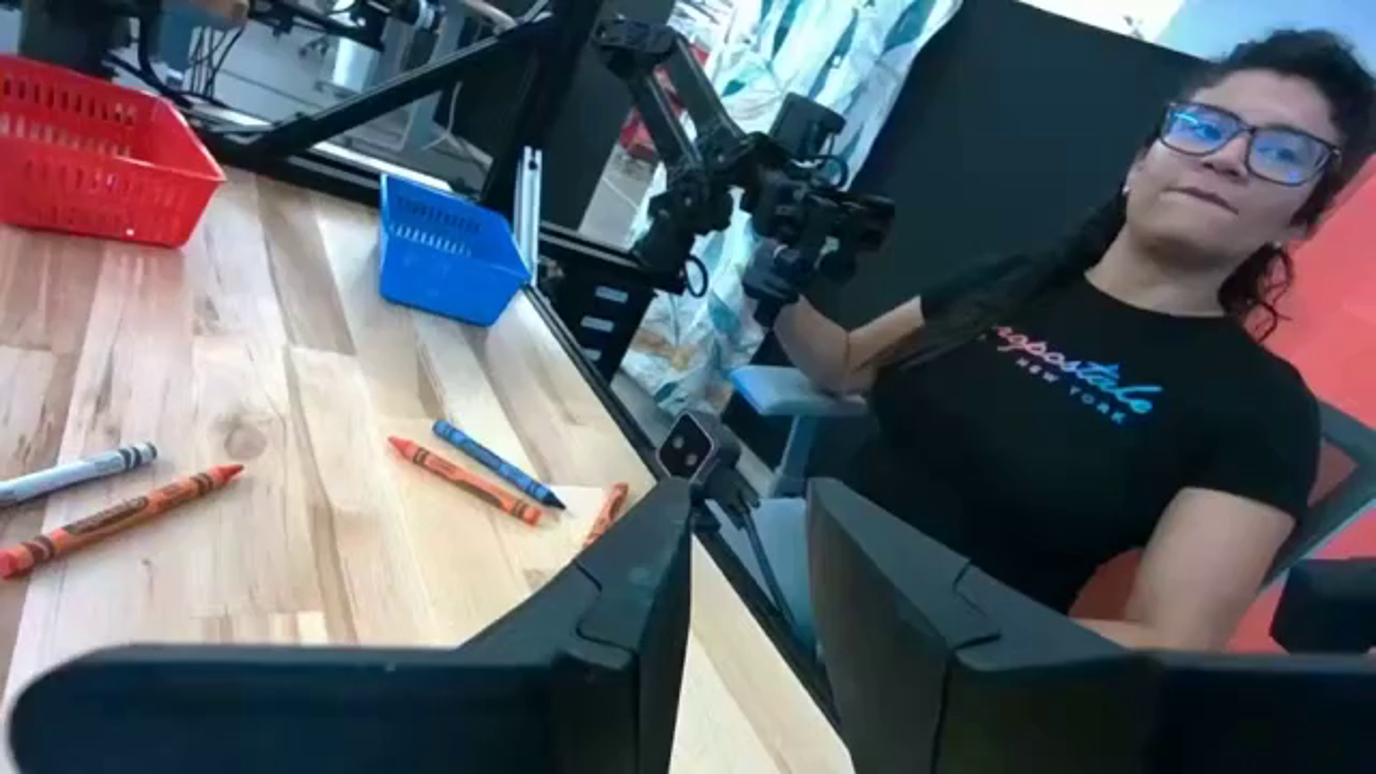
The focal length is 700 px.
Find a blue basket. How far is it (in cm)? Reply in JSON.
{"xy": [456, 271], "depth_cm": 53.3}
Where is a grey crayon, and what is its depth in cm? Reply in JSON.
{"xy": [50, 480], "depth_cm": 26.6}
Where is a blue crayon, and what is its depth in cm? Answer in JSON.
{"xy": [446, 431], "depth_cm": 41.7}
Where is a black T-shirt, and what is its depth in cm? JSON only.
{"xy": [1110, 405], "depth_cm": 60.8}
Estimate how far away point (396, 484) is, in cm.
36.5
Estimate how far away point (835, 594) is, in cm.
8.9
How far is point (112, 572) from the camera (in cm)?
25.1
